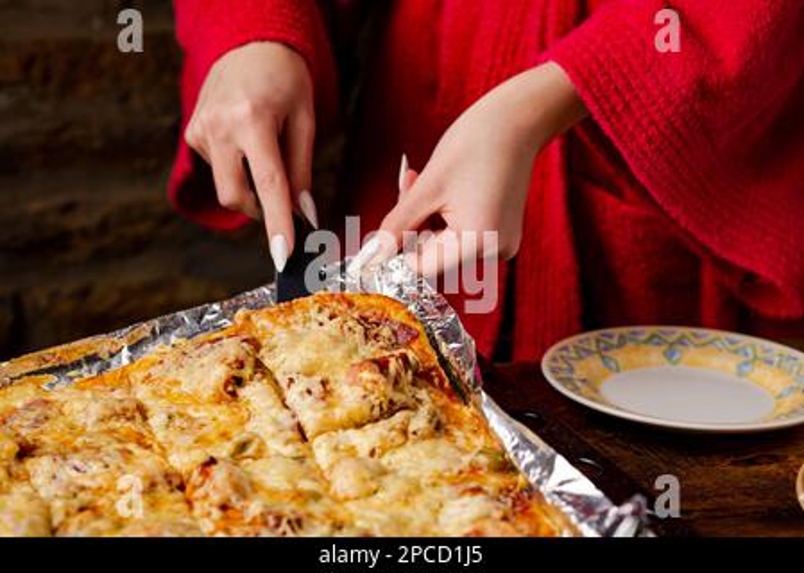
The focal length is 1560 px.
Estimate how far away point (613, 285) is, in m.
1.110
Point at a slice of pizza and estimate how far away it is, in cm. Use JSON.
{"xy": [344, 359], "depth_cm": 85.9}
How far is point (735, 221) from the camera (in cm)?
102.3
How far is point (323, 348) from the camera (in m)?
0.864
